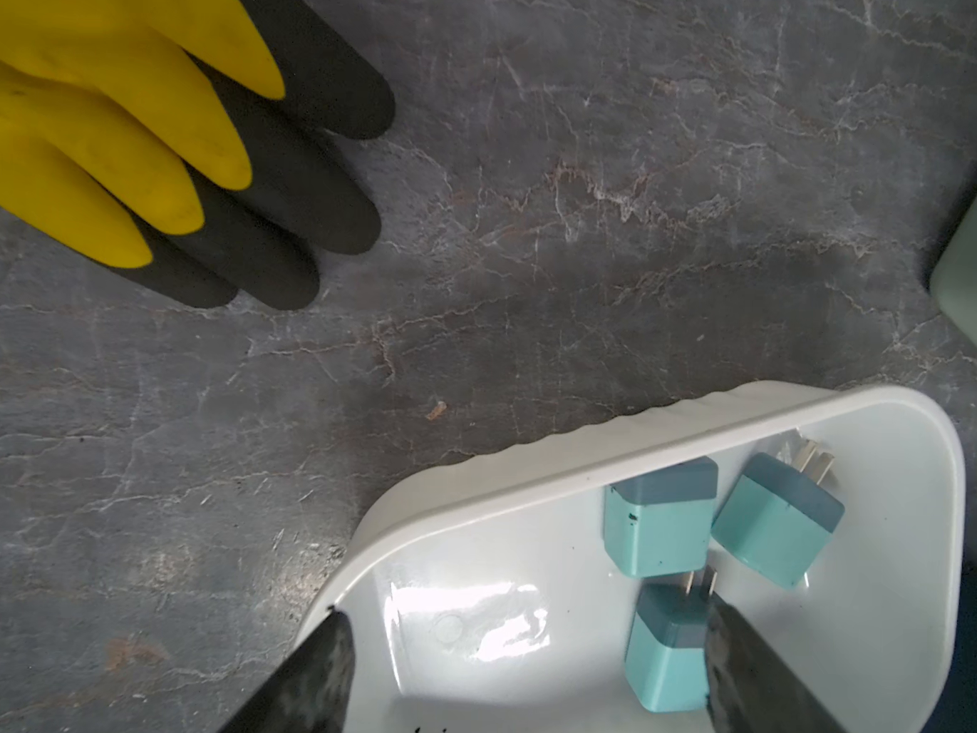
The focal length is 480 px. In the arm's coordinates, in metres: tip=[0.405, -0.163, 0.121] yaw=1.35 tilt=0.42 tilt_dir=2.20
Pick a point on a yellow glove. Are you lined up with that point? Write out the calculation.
Yellow glove: at (29, 72)
Going straight down, the gripper lands at: (448, 476)
Gap right in the picture ≈ -0.109 m
Gap up in the picture ≈ 0.121 m
Picture right, in the arm's axes = (cos(yaw), sin(yaw)) = (cos(1.35), sin(1.35)) = (0.219, 0.976)
Picture up, in the arm's axes = (-sin(yaw), cos(yaw)) = (-0.976, 0.219)
Move = gap right × picture right + gap up × picture up = -0.109 × (0.219, 0.976) + 0.121 × (-0.976, 0.219) = (-0.142, -0.080) m
New position = tip + move = (0.405, -0.163) + (-0.142, -0.080) = (0.263, -0.243) m
Distance to move = √((-0.142)² + (-0.080)²) = 0.163 m
Lined up (within 0.02 m)? 0.163 ≥ 0.02, so no
